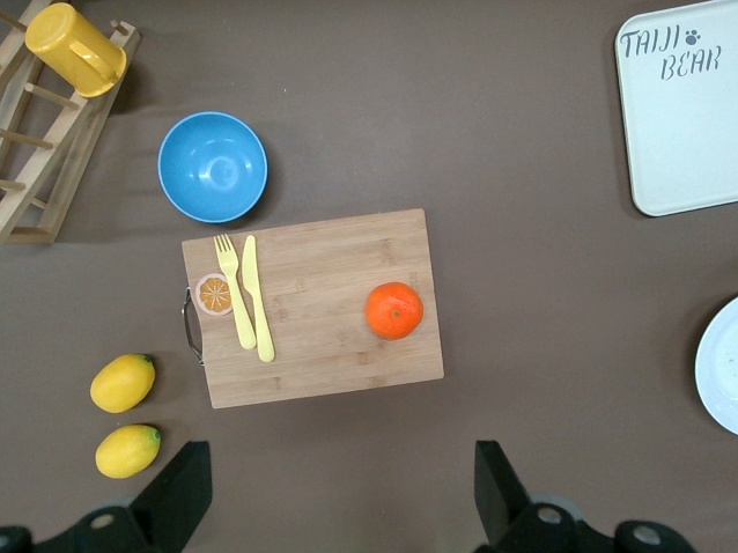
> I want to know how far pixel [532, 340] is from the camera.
635mm
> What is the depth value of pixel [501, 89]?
601mm
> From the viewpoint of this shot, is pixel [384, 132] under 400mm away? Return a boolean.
false
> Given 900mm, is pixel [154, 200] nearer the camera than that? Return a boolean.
true
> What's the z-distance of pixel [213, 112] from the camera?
549mm
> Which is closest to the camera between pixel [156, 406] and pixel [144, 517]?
pixel [144, 517]
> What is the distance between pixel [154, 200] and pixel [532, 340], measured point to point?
559mm
